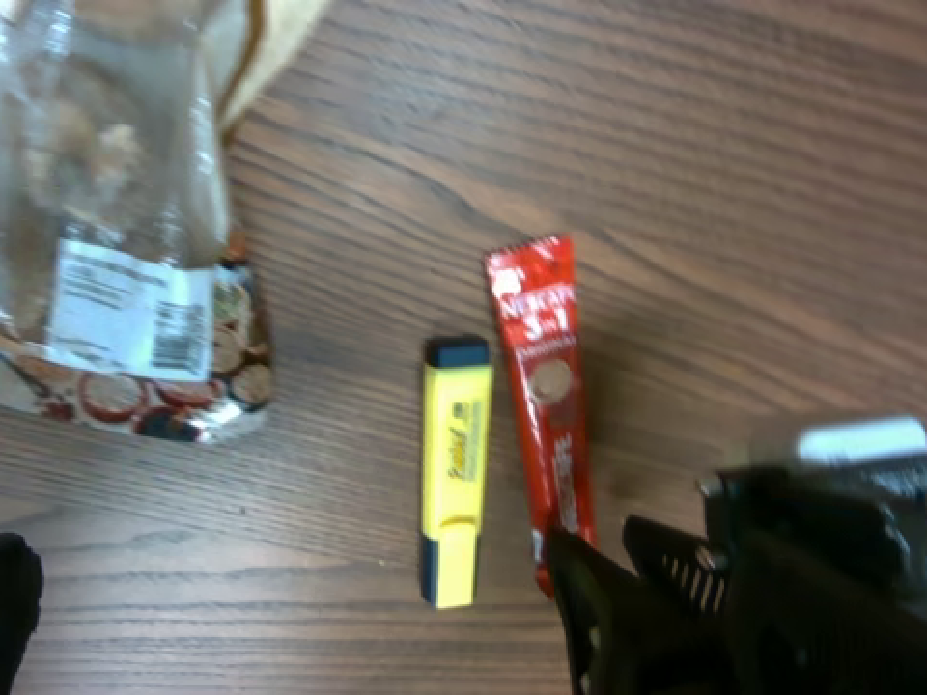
farther one between the yellow highlighter at [456, 356] and the snack bag at [31, 282] ... The yellow highlighter
the yellow highlighter at [456, 356] breadth ... 24 millimetres
the yellow highlighter at [456, 356] to the snack bag at [31, 282] straight line ... 141 millimetres
